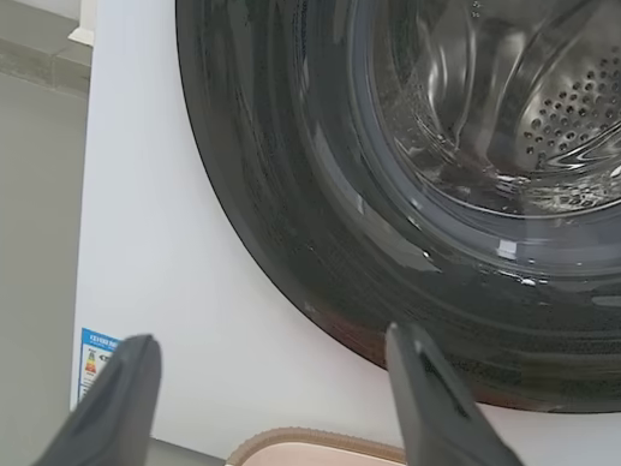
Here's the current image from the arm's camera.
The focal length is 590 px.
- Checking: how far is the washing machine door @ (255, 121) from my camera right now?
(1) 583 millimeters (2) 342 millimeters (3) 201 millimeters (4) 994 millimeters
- 2
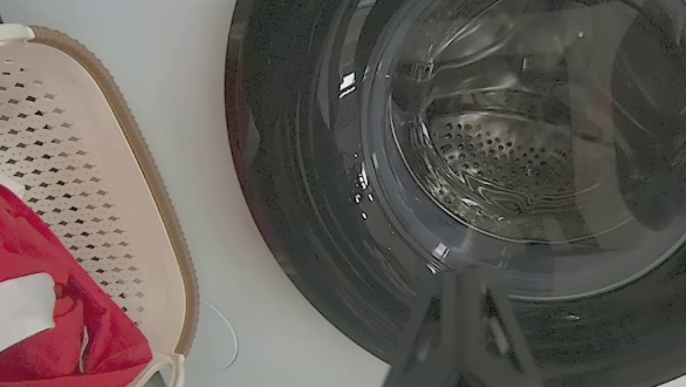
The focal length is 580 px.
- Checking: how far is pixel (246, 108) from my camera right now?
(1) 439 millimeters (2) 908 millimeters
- 1
